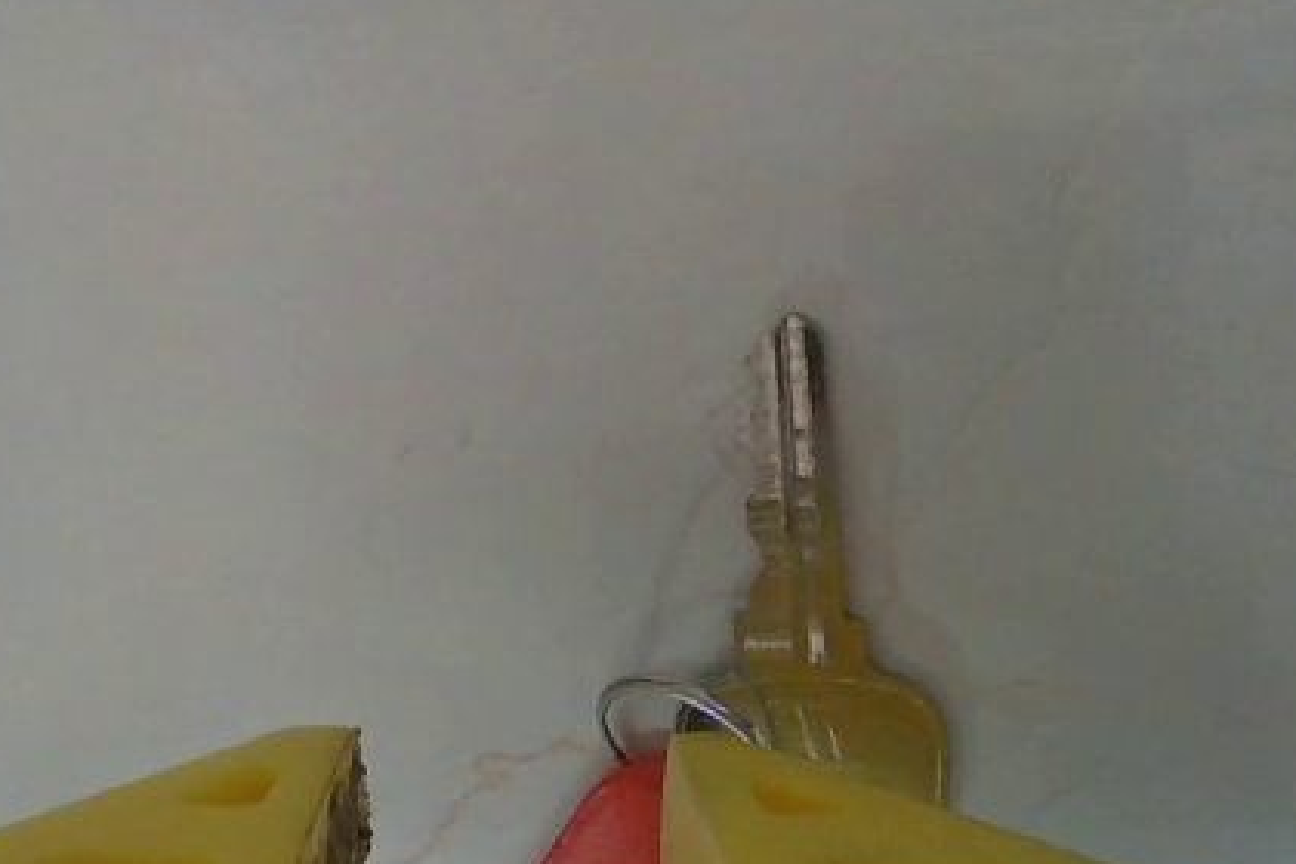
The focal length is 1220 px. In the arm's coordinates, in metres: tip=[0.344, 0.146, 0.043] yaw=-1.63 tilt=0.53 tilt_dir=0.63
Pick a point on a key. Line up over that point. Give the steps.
Key: pixel (797, 609)
Spot straight below the gripper: (617, 670)
Gap right in the picture: about 0.018 m
Gap up in the picture: about 0.008 m
Picture right, in the arm's axes = (cos(yaw), sin(yaw)) = (cos(-1.63), sin(-1.63)) = (-0.059, -0.998)
Picture up, in the arm's axes = (-sin(yaw), cos(yaw)) = (0.998, -0.059)
Move = gap right * picture right + gap up * picture up = 0.018 * (-0.059, -0.998) + 0.008 * (0.998, -0.059) = (0.007, -0.018) m
Target = tip + move = (0.344, 0.146) + (0.007, -0.018) = (0.351, 0.128) m
Length of the move = sqrt(0.007^2 + (-0.018)^2) = 0.019 m
Lined up before the move (within 0.02 m)? 0.019 < 0.02, so yes
